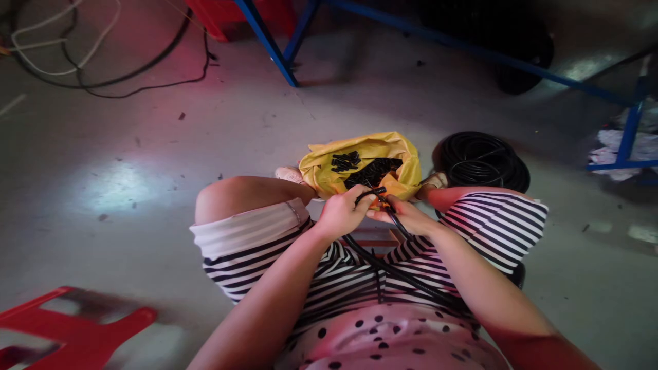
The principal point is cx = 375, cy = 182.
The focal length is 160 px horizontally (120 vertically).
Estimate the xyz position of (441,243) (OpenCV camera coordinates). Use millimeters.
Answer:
(110, 134, 271)

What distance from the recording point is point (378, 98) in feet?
2.616

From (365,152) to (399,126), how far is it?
0.964 ft

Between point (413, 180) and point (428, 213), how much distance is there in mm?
283

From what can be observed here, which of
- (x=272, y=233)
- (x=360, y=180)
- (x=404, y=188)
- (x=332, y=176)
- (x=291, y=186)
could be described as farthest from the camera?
(x=360, y=180)

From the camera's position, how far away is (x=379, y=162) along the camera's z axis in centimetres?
72.5

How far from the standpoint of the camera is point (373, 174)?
0.714 m

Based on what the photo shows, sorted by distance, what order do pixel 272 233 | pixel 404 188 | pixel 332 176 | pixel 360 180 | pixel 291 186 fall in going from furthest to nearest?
pixel 360 180 → pixel 332 176 → pixel 404 188 → pixel 291 186 → pixel 272 233

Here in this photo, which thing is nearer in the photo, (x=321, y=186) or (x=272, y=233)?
(x=272, y=233)

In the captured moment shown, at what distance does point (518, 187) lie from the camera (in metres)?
0.734

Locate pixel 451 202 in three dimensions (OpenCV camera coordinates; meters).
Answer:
(0.205, 0.071, 0.443)

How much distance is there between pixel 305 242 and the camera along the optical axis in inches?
9.54

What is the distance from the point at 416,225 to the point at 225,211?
283mm

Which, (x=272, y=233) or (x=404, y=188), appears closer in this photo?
(x=272, y=233)

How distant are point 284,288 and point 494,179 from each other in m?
0.768

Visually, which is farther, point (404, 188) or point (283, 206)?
point (404, 188)

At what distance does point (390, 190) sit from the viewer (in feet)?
1.854

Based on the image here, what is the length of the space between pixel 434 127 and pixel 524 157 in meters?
0.556

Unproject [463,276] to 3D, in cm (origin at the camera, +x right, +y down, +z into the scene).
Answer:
(13.9, 19.5, 25.8)

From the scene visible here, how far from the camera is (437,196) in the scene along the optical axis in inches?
19.96

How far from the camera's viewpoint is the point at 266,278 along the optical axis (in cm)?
22.1

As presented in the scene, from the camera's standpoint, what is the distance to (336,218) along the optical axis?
0.254 meters

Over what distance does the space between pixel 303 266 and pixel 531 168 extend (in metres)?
1.213
